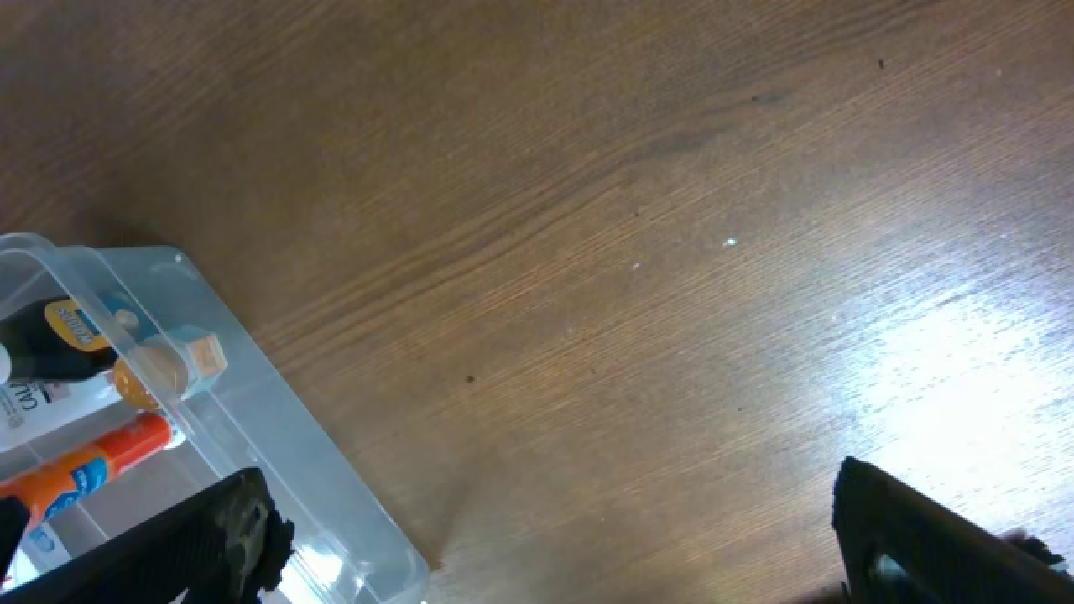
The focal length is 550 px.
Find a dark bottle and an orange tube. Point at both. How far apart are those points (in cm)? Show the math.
Dark bottle: at (54, 346), depth ≈ 30.5 cm
Orange tube: at (51, 487), depth ≈ 27.8 cm
Gap in the image plane ≈ 7.4 cm
Depth gap = 30.5 - 27.8 = 2.7 cm
Total distance = sqrt(gap in the image plane^2 + depth gap^2) = sqrt(7.4^2 + 2.7^2) = 7.9 cm
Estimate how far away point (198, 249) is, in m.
0.359
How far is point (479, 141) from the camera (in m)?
0.328
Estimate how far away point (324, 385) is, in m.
0.368
